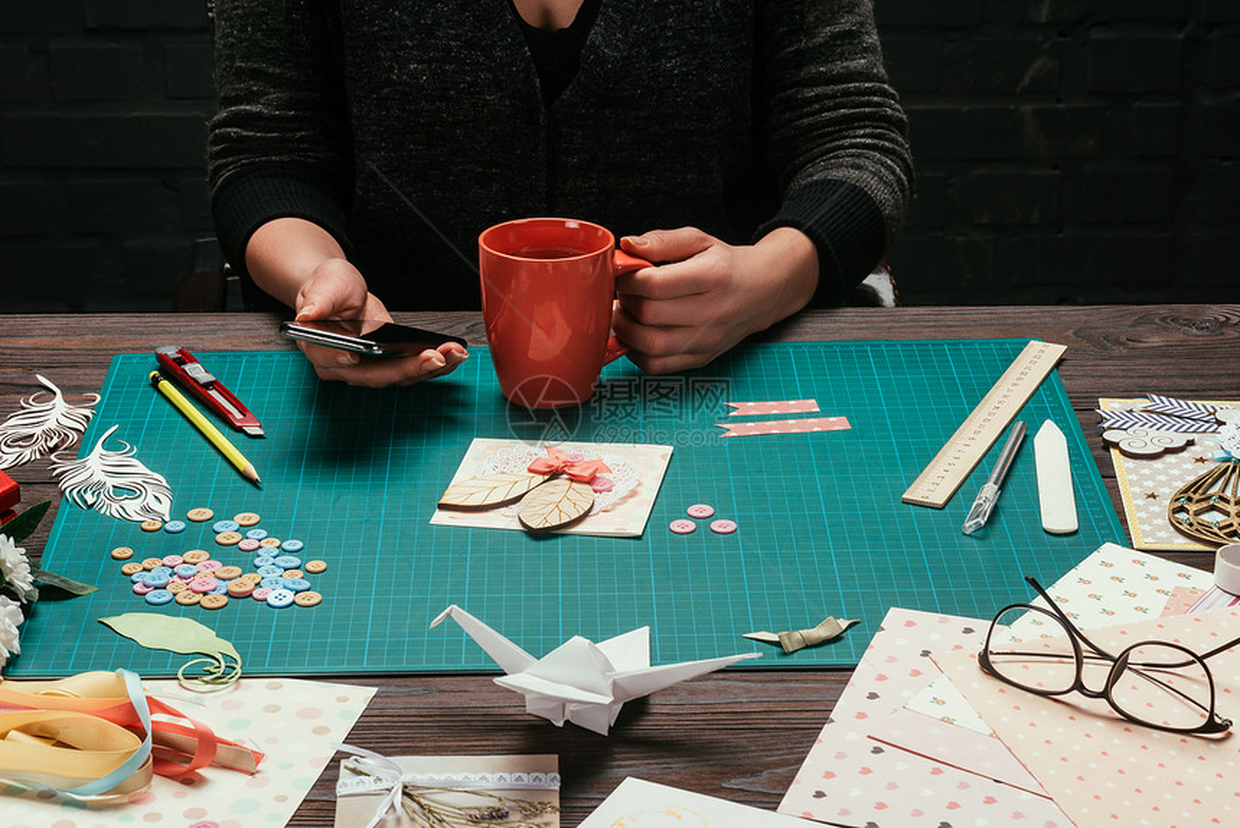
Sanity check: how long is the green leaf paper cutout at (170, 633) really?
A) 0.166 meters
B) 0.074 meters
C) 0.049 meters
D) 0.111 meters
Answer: B
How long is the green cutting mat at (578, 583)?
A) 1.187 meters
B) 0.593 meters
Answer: B
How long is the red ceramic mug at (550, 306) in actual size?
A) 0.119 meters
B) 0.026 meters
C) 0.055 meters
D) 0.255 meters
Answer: A
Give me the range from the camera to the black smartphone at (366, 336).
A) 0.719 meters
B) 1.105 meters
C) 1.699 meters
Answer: B
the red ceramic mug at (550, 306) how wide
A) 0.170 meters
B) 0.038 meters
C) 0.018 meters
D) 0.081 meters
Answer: D
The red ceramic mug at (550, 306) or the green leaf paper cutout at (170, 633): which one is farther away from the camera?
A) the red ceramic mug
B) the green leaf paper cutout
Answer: A
